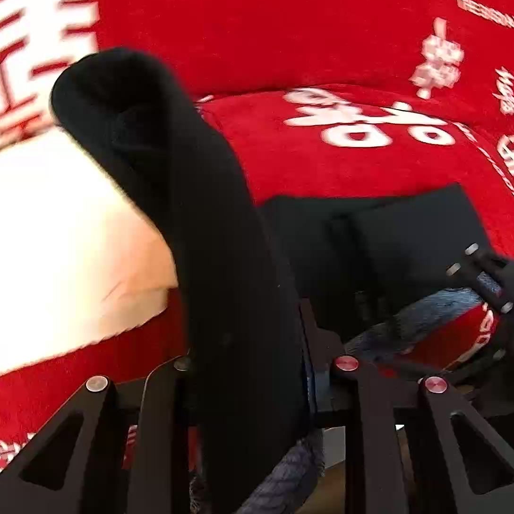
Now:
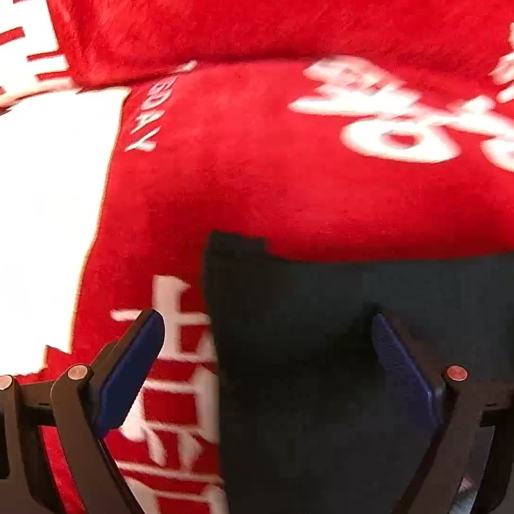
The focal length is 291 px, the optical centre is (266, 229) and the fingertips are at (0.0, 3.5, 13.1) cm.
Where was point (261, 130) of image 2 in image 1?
[271, 139]
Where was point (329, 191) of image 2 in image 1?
[323, 168]
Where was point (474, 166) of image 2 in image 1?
[406, 145]
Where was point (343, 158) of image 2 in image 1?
[325, 151]
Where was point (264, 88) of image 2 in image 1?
[265, 111]
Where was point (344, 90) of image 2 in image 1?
[315, 109]
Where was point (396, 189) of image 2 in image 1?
[360, 166]
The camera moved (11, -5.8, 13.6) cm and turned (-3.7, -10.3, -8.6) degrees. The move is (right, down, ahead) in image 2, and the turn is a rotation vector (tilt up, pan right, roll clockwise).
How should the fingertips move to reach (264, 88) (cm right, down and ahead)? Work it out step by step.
Match in image 1: (265, 111)
Lens distortion: significant, but it mostly cancels in the depth
Without the rotation = (265, 111) rotated by (3.7, 10.3, 8.6) degrees = (339, 91)
Shift in x = 339 - 264 = 75 px
Pixels from centre = 339 - 266 = 73 px
Depth = (focal length * move right - pixels from centre * move ahead) / shift = (291 * 11 - 73 * 13.6) / 75 = (3201 - 992.8) / 75 = 2208.2 / 75 = 29.4 cm
Right of the camera ~ -0.2 cm
Down from the camera ~ -15.5 cm
From the fingertips = (right, down, depth) - fingertips = (-0.2, -15.5, 29.4) - (0.0, 3.5, 13.1) = (-0.2, -19.0, 16.3) cm
Between the fingers? no
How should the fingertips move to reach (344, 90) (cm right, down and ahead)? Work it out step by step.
Match in image 1: (315, 109)
Lens distortion: significant, but it mostly cancels in the depth
Without the rotation = (315, 109) rotated by (3.7, 10.3, 8.6) degrees = (394, 93)
Shift in x = 394 - 344 = 50 px
Pixels from centre = 394 - 266 = 128 px
Depth = (focal length * move right - pixels from centre * move ahead) / shift = (291 * 11 - 128 * 13.6) / 50 = (3201 - 1740.8) / 50 = 1460.2 / 50 = 29.2 cm
Right of the camera ~ 8.7 cm
Down from the camera ~ -15.6 cm
From the fingertips = (right, down, depth) - fingertips = (8.7, -15.6, 29.2) - (0.0, 3.5, 13.1) = (8.7, -19.1, 16.1) cm
Between the fingers? no
